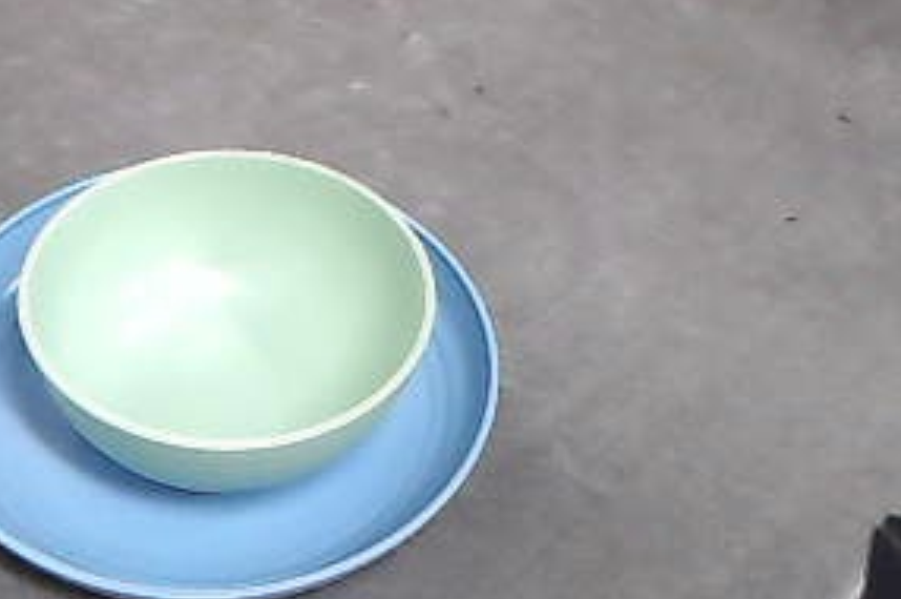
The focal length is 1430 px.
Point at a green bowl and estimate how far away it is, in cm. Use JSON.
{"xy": [228, 307], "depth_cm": 52.5}
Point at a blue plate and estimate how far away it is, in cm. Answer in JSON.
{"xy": [102, 528], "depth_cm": 45.9}
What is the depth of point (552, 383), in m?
0.52
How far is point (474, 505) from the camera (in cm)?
48.0
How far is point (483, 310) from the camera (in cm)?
51.8
